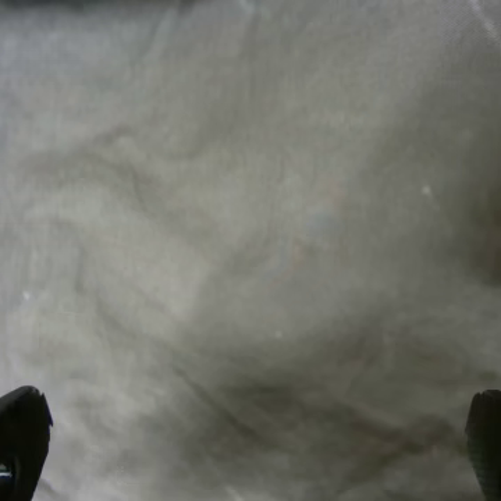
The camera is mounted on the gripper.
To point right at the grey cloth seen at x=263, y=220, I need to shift 0 centimetres to the right and 1 centimetre up.
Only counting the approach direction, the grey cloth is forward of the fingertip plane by 9 centimetres.
